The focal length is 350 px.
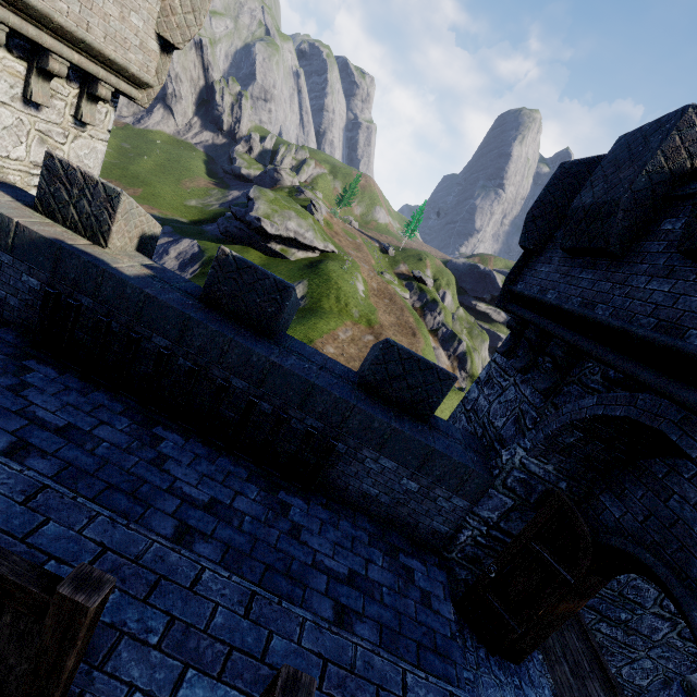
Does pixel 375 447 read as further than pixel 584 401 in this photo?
Yes

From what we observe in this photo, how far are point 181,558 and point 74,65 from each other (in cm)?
837

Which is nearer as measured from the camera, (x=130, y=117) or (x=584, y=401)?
(x=584, y=401)

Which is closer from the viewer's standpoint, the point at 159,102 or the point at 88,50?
the point at 88,50

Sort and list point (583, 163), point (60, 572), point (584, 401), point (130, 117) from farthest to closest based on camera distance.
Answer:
point (130, 117)
point (583, 163)
point (584, 401)
point (60, 572)

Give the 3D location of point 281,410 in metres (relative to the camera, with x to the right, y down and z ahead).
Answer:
(-1.02, 0.94, 5.32)

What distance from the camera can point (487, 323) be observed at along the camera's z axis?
74.9 metres

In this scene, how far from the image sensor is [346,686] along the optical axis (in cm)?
260

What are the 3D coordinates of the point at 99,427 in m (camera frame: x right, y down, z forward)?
(-3.41, 1.08, 4.77)

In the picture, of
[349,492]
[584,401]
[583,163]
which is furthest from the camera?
[583,163]

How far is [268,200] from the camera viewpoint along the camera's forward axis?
45438 mm

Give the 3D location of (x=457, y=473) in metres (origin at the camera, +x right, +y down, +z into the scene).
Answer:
(1.70, 1.93, 5.40)

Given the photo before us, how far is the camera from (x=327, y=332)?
34.6 m

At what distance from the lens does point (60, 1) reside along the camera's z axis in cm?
525

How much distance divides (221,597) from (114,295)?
4.45 meters

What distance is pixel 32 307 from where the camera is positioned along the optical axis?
541 centimetres

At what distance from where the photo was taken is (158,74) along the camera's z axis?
7426 mm

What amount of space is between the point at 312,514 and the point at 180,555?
2.71m

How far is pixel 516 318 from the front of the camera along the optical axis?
7.06m

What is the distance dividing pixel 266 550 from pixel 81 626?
335 cm

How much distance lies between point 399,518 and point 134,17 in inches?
398

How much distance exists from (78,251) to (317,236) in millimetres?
44565

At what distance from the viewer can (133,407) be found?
539 cm
